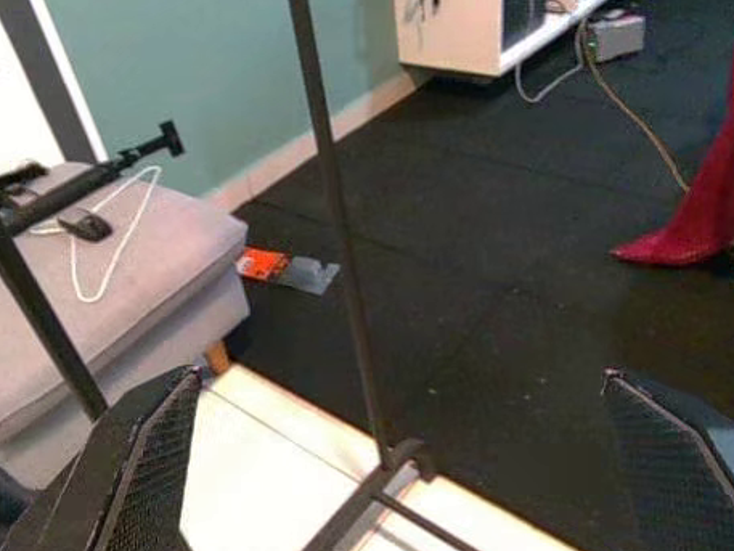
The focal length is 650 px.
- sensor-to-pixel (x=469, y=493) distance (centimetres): 96.7
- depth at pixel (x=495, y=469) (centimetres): 99.5
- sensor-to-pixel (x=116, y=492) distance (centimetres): 7.4
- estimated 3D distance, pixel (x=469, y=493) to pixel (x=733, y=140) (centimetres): 74.1
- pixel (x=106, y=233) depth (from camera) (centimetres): 100.5
